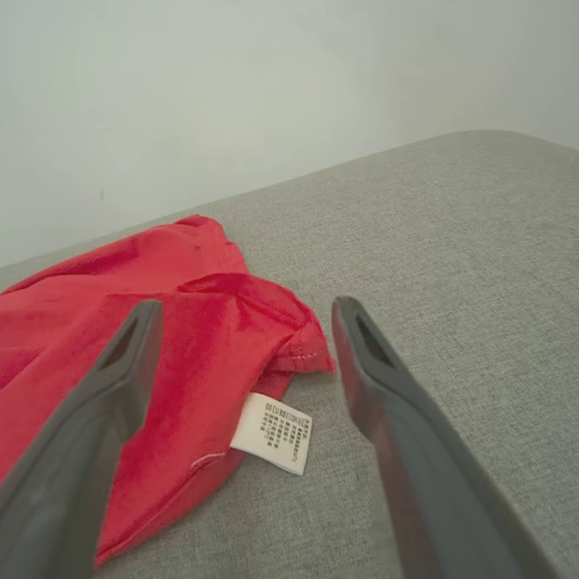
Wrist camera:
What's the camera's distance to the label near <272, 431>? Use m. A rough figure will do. approx. 0.18 m
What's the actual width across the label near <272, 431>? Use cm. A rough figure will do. approx. 3 cm
